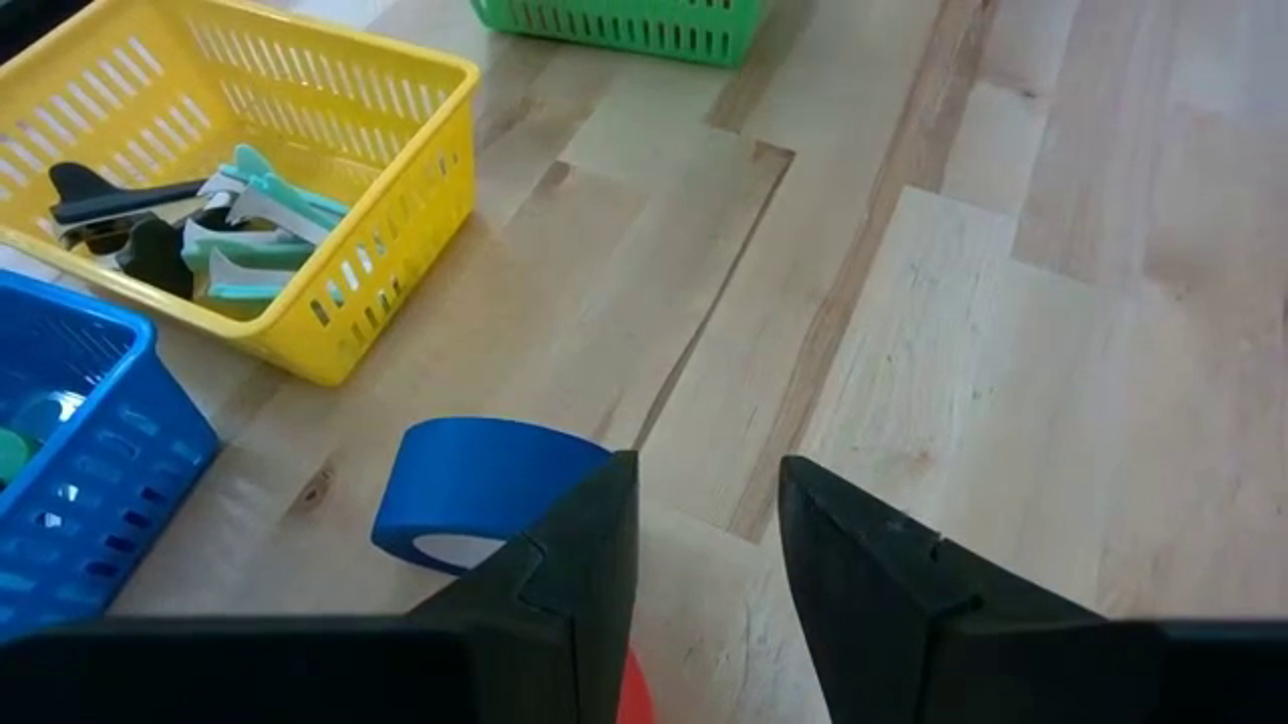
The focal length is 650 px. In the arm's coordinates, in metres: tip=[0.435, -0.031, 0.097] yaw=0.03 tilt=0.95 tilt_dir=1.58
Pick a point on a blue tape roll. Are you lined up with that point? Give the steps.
Blue tape roll: pixel (486, 471)
Spot straight below the gripper: (677, 606)
Offset right in the picture ~ -0.044 m
Offset up in the picture ~ 0.012 m
Picture right, in the arm's axes = (cos(yaw), sin(yaw)) = (cos(0.03), sin(0.03)) = (1.000, 0.030)
Picture up, in the arm's axes = (-sin(yaw), cos(yaw)) = (-0.030, 1.000)
Move = offset right * picture right + offset up * picture up = -0.044 * (1.000, 0.030) + 0.012 * (-0.030, 1.000) = (-0.044, 0.011) m
New position = tip + move = (0.435, -0.031) + (-0.044, 0.011) = (0.391, -0.020) m
Distance to move = sqrt((-0.044)**2 + 0.011**2) = 0.045 m
Lined up (within 0.02 m)? 0.045 >= 0.02, so no
